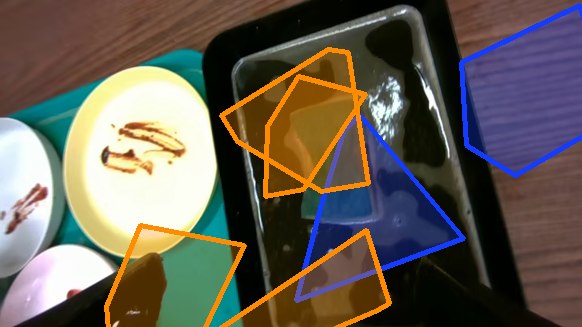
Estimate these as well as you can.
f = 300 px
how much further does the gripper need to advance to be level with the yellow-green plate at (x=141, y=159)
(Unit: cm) 20.6 cm.
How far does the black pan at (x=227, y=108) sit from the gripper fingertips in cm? 19.7 cm.
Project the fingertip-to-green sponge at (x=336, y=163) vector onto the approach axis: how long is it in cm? 13.0 cm.
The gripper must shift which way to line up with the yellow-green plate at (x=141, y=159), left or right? Left.
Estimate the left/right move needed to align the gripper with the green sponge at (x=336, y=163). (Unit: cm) 3.5 cm right.
